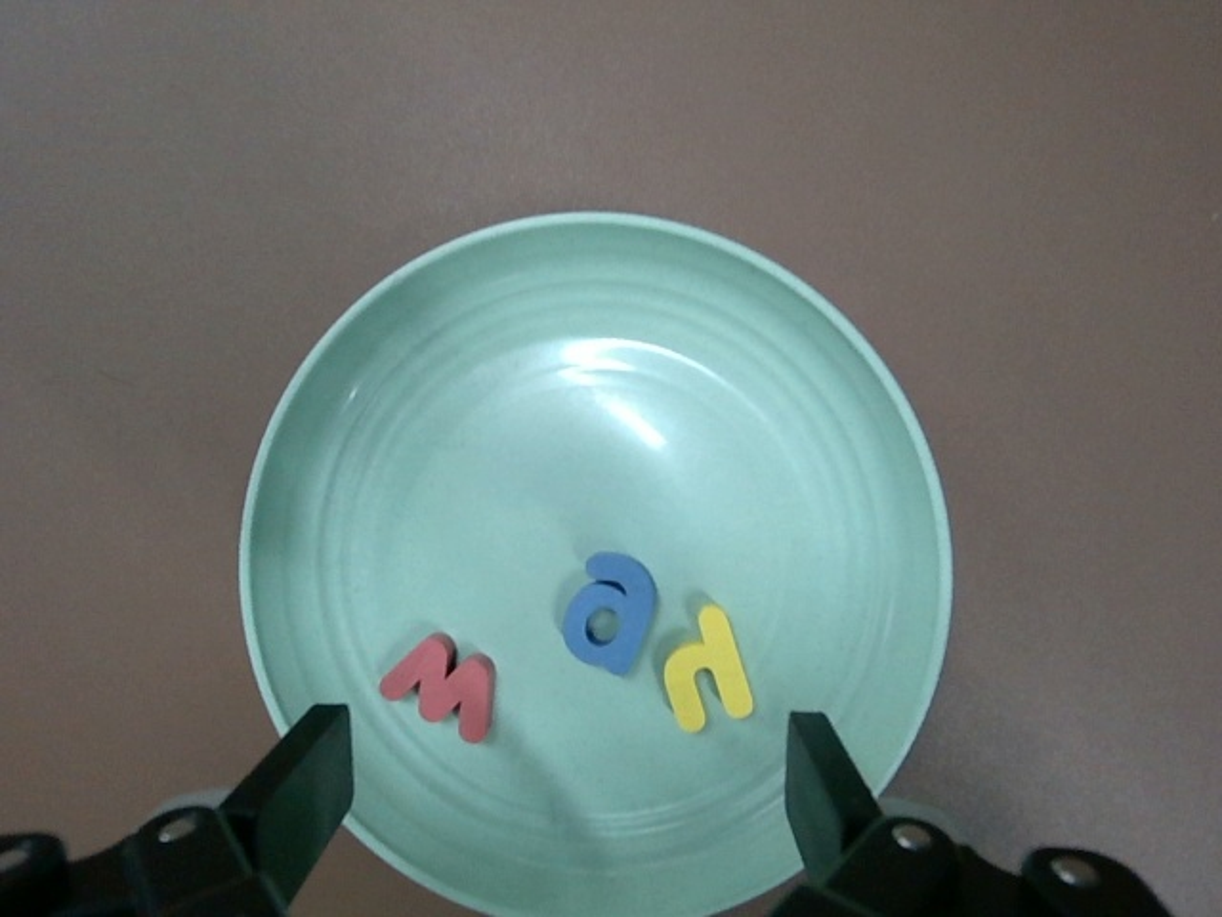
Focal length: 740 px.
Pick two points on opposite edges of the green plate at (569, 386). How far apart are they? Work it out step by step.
Physical span ≈ 19.7 cm
Edges: (241, 565), (949, 565)
Span in pixels = 949 − 241 = 708 px
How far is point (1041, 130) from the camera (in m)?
0.220
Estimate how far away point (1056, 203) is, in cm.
21.9
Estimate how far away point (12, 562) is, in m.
0.250
